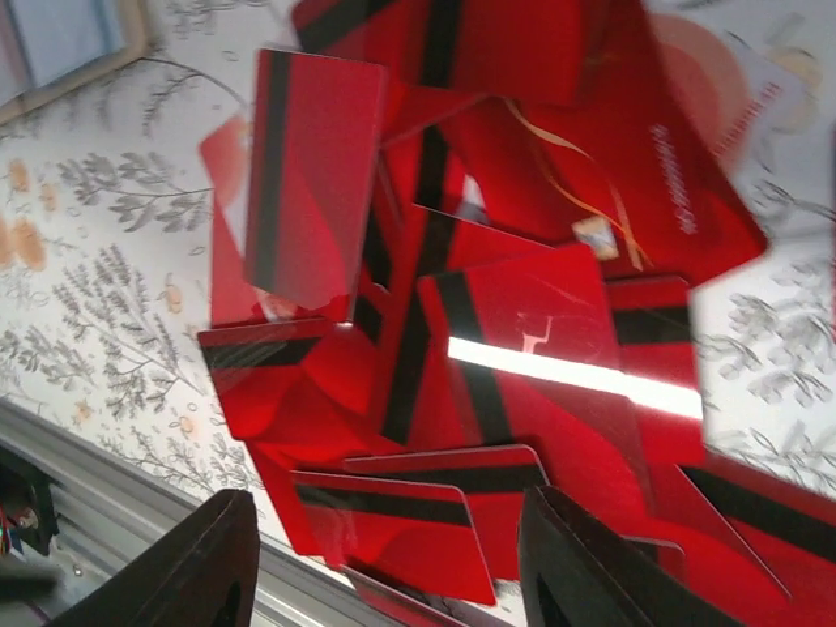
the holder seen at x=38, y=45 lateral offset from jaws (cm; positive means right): -15.9
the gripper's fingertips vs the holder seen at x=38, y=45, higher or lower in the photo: lower
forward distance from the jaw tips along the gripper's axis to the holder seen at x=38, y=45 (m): 0.195
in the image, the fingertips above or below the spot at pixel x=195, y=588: above
